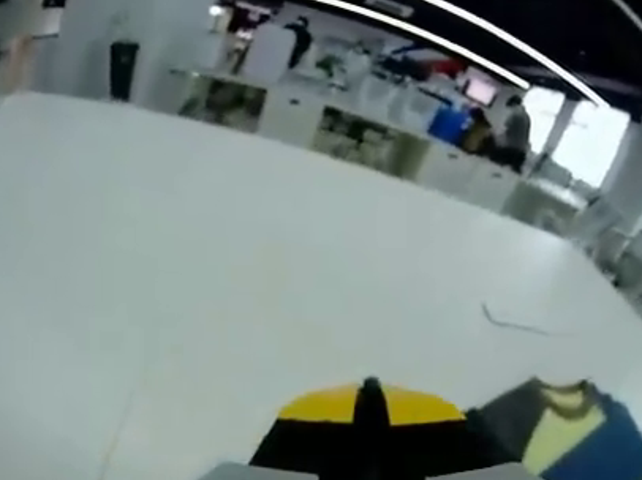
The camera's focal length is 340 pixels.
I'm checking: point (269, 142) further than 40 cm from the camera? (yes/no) yes
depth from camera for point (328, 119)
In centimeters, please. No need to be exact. 467
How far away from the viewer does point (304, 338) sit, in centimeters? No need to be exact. 36
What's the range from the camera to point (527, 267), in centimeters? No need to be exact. 72
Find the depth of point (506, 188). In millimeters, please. 2287
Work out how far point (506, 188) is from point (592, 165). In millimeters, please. 4743
